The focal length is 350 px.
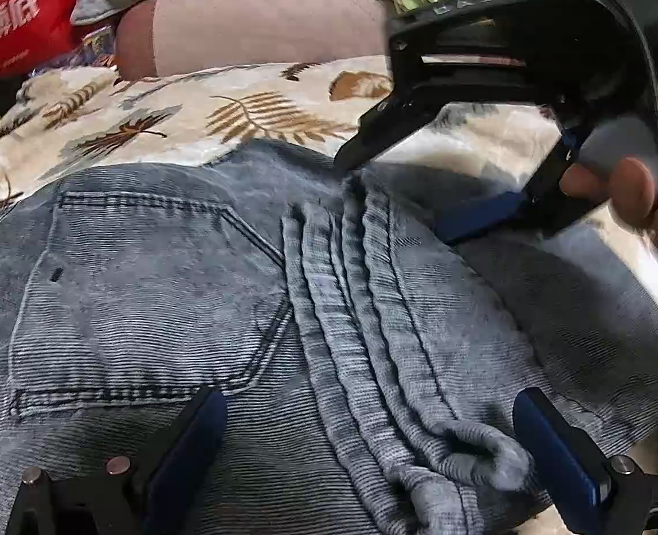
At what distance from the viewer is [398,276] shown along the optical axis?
0.489ft

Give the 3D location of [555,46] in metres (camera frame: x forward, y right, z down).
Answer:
(0.083, 0.072, -0.077)

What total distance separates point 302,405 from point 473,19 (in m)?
0.144

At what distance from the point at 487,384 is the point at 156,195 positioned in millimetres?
175

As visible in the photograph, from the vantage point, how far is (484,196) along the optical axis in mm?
213

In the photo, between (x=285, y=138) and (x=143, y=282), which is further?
(x=285, y=138)

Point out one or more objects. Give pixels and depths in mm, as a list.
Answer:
- faded grey-blue corduroy pants [232, 311]: 140 mm

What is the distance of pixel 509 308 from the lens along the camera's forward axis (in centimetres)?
14.2

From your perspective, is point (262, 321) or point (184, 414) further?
point (262, 321)

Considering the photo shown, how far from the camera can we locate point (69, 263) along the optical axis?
0.422 ft

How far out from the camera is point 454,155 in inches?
10.04

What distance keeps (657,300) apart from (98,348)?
30.7 centimetres

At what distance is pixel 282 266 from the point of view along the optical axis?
0.160 m

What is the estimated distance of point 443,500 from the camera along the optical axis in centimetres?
8.1

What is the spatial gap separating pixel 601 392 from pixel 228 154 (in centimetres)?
24.4

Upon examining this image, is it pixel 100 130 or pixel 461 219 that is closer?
pixel 461 219

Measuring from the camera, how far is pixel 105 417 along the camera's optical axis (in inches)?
3.67

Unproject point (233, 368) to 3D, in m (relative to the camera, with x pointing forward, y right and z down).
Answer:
(0.122, -0.035, 0.036)
